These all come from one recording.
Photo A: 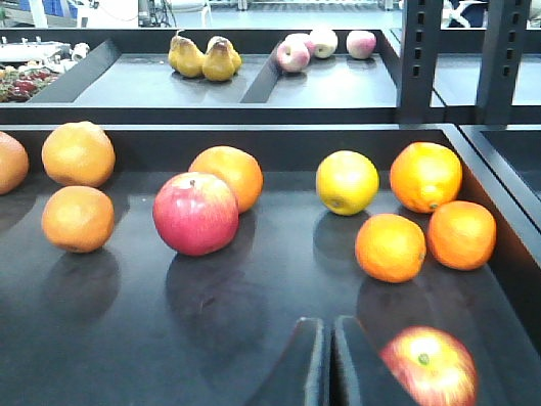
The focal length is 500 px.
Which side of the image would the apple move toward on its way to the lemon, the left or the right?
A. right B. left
A
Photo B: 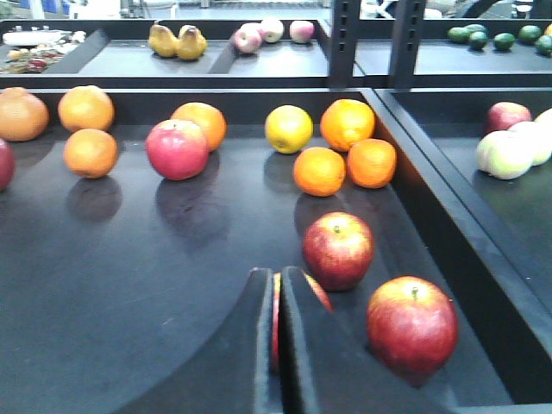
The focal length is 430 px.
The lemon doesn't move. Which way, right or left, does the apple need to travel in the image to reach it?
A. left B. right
A
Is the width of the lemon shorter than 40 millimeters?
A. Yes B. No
B
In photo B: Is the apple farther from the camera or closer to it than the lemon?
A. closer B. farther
A
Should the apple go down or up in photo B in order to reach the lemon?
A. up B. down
A
